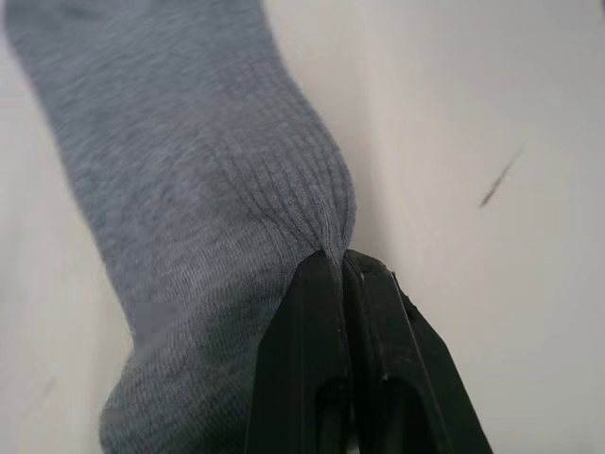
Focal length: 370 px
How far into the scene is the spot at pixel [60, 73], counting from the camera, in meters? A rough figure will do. Around 0.12m.
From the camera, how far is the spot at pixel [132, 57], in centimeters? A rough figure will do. About 12cm from the camera.
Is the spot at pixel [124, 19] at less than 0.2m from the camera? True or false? true
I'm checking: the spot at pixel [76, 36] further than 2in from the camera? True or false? true
